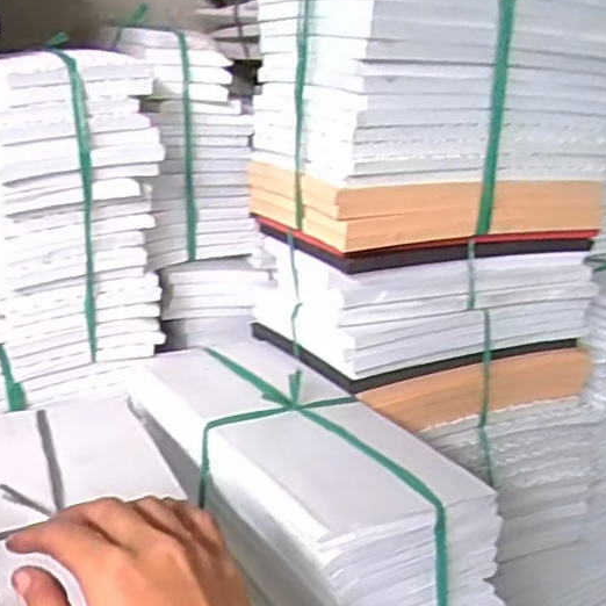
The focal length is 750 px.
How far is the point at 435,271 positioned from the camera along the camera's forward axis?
61.7cm

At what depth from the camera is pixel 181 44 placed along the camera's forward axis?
640mm

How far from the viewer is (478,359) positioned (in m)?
0.656

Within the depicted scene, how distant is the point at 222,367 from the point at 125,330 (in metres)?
0.084

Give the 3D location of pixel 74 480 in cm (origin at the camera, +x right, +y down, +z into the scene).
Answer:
(-13.8, 10.7, 45.0)

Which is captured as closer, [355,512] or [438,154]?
[355,512]

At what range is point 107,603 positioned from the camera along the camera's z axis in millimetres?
272

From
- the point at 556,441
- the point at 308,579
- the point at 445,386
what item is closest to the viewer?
the point at 308,579

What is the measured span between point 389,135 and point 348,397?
0.665 feet

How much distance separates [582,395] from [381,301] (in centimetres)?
30.1

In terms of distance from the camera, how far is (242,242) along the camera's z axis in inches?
27.98

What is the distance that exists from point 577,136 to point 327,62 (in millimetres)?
250

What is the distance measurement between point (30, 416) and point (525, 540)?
583 mm

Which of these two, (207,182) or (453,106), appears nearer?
(453,106)

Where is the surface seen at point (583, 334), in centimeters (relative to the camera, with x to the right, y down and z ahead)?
(28.2, 3.2, 76.0)

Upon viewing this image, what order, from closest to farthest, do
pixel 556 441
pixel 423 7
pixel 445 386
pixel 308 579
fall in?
1. pixel 308 579
2. pixel 423 7
3. pixel 445 386
4. pixel 556 441

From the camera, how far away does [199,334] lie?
27.11 inches

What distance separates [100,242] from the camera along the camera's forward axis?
575 mm

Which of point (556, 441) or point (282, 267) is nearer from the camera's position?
point (282, 267)

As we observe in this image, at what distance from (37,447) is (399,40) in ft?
1.232

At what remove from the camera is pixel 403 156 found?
0.568m

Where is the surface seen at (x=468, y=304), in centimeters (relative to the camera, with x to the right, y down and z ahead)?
(14.1, 0.1, 64.1)

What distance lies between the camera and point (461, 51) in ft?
1.875
